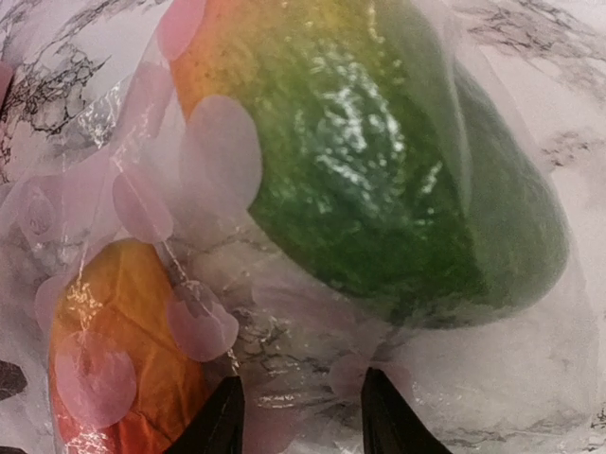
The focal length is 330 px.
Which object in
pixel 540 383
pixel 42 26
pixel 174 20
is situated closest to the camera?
pixel 540 383

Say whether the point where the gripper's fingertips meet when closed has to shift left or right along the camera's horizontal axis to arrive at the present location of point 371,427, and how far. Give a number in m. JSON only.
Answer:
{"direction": "right", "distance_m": 0.020}

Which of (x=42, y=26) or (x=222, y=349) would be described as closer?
(x=222, y=349)

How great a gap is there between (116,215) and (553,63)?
0.613ft

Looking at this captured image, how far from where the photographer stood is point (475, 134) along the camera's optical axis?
8.6 centimetres

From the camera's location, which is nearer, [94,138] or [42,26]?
[94,138]

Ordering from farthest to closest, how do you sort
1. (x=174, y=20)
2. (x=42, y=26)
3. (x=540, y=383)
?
(x=42, y=26), (x=174, y=20), (x=540, y=383)

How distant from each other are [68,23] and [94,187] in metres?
0.145

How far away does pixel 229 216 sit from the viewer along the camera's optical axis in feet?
0.364

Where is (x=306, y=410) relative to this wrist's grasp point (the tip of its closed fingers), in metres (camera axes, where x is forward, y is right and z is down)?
(0.006, 0.001, 0.013)

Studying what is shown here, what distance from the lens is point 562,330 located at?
0.080 meters

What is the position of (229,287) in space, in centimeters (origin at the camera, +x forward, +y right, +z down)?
(11.1, -2.3, 2.2)

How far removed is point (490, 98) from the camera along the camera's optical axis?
0.304 feet

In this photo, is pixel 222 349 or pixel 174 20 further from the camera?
pixel 174 20

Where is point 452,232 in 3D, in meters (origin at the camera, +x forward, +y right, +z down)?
(0.079, 0.041, 0.002)

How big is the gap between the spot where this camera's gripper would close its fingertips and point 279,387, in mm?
13

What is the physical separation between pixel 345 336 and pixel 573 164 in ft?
0.327

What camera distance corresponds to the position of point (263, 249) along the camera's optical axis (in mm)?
108

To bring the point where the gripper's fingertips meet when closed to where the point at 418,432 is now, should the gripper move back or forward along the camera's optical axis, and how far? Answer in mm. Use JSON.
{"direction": "back", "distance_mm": 33}

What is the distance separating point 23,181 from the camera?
15.4 centimetres

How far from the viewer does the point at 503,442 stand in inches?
3.19

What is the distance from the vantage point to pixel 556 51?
0.282 ft

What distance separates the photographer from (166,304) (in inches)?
3.46

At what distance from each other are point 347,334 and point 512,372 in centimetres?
5.9

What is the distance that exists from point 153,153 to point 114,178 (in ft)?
0.082

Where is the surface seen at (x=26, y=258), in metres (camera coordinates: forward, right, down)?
(0.146, -0.158, 0.020)
